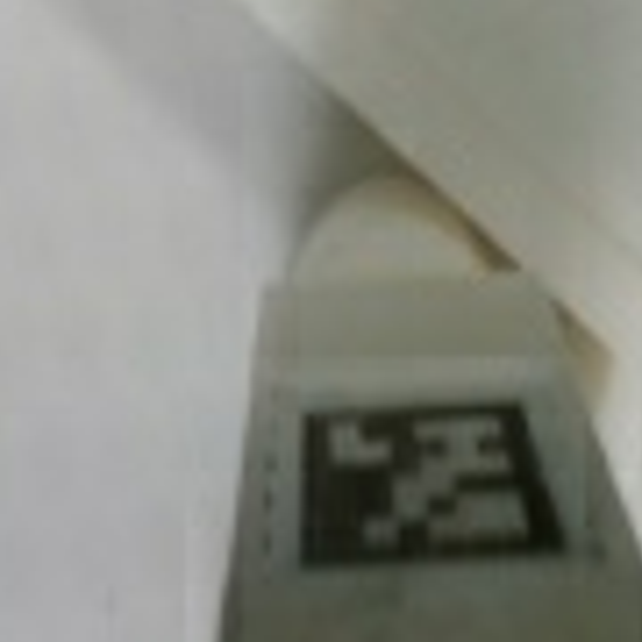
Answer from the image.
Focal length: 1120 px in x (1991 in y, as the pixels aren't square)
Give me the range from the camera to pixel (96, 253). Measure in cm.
15.8 centimeters
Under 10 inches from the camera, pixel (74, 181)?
yes
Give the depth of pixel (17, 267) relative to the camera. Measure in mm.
159 millimeters
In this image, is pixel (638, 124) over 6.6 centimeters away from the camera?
yes
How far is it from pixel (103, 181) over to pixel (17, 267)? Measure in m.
0.014 meters
